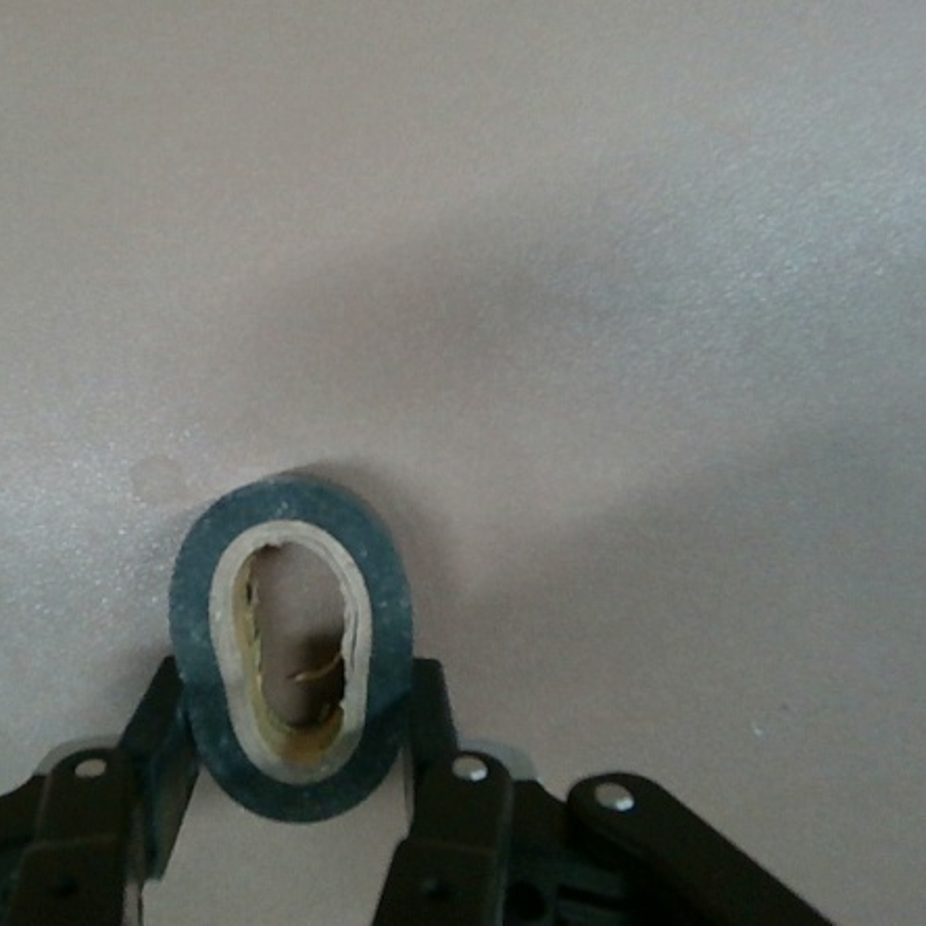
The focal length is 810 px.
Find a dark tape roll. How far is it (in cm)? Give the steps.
Position in the image: (290, 781)
Endpoints: (290, 476), (290, 820)
Apparent span = 820 - 476 = 344 px
Physical span ~ 6.0 cm
Depth = focal length * physical span / apparent span = 810 * 6.0 / 344 = 14.1 cm
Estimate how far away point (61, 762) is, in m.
0.12
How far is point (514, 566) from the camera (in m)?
0.15
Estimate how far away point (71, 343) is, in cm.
15.7
